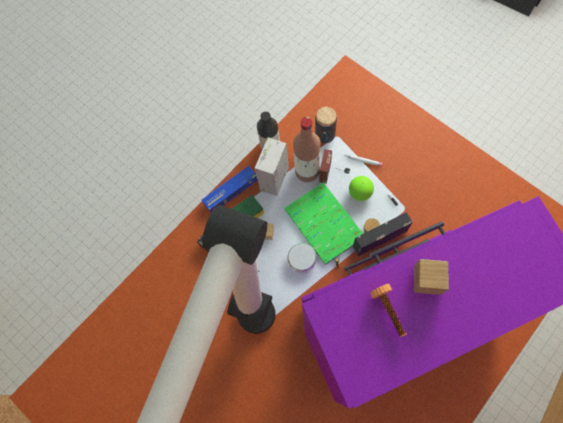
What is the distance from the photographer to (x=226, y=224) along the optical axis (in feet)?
2.731

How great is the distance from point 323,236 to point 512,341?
61.1 cm

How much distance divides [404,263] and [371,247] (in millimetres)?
521

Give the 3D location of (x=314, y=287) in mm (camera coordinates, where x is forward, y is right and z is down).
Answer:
(1410, 96, 222)

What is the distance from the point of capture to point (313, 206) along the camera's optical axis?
1.480 metres

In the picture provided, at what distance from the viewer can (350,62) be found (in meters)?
1.671

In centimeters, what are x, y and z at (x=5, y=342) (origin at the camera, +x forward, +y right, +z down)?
(224.7, -122.9, 58.6)

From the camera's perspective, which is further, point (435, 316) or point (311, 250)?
point (311, 250)

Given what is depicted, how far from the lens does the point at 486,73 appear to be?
102.13 inches

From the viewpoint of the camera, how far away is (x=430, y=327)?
85.2cm

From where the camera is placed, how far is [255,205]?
1468 millimetres

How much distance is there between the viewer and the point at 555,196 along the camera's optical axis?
2333 mm

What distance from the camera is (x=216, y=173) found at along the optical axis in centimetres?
247.7

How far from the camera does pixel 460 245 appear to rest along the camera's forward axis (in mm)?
900

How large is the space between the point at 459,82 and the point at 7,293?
247.6cm

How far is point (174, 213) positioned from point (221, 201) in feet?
3.264

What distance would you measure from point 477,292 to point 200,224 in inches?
34.64

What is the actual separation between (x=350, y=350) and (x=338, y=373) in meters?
0.045

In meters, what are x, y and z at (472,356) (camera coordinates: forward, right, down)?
(1.318, 0.532, 0.402)
